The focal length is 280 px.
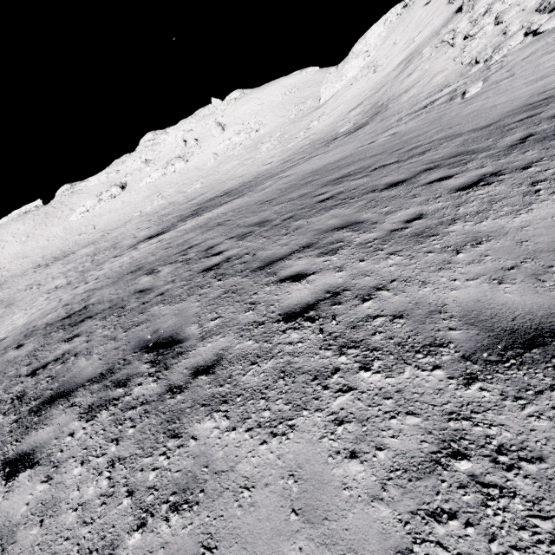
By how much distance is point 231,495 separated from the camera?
196cm

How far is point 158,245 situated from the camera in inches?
635

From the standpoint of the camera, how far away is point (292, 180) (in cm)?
1599

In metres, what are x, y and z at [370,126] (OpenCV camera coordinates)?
(7.45, -12.09, 22.17)

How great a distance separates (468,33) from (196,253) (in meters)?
27.7

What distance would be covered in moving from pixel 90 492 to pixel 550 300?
431 centimetres

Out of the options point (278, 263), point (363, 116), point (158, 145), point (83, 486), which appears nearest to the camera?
point (83, 486)

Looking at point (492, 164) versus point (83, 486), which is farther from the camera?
point (492, 164)

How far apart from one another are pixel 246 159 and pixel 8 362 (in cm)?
4301

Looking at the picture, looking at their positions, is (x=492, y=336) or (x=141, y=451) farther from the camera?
(x=141, y=451)

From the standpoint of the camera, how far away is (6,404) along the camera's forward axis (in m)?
4.86

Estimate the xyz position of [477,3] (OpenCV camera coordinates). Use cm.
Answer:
(1711, -2349, 2375)

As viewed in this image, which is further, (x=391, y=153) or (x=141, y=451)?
(x=391, y=153)

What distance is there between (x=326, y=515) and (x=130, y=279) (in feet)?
33.7

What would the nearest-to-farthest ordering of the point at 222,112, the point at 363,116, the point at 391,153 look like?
1. the point at 391,153
2. the point at 363,116
3. the point at 222,112

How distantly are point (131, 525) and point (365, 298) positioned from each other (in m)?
2.97

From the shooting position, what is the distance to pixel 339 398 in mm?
2311

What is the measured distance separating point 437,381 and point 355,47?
5874 centimetres

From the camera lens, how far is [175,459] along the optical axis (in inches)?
94.6

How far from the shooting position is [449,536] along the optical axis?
1389 mm

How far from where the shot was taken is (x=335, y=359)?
2707 millimetres

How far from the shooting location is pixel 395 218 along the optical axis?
5.12 meters

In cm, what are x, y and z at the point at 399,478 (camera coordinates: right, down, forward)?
(74, 121, 168)
